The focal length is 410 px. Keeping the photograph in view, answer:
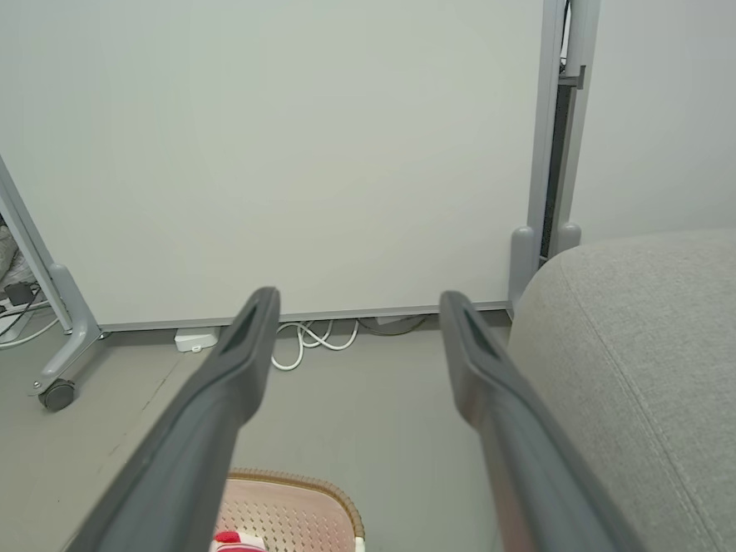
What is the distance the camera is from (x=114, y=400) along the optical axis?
808mm

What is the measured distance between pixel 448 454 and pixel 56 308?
102.9 centimetres

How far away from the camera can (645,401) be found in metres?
0.271

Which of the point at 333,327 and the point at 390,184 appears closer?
the point at 390,184

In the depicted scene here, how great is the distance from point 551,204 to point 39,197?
0.969 m

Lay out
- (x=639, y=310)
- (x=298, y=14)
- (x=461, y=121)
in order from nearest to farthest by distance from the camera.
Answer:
(x=639, y=310) → (x=298, y=14) → (x=461, y=121)

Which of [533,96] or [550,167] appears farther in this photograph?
[550,167]

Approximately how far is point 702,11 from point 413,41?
408 millimetres

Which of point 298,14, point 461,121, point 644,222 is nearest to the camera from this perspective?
point 298,14

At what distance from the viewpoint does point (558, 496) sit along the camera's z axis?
5.7 cm

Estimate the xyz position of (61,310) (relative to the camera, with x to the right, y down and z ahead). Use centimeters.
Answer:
(-79.7, 8.9, 102.4)

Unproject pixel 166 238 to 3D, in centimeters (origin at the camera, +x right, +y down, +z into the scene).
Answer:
(-39.8, -7.5, 79.3)

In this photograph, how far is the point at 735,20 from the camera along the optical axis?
1.815 ft

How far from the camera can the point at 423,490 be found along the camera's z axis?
586 millimetres

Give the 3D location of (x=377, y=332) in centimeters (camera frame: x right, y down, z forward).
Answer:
(2.1, 12.5, 90.7)

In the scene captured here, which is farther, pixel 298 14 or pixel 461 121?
pixel 461 121

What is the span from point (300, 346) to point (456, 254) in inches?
15.28

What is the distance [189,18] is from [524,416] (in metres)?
0.736

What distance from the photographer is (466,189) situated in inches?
28.09

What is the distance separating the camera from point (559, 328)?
1.263 ft

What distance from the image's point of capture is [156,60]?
63.2cm

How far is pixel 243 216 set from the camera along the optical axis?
29.98 inches

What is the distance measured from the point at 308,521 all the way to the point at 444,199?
0.537 meters
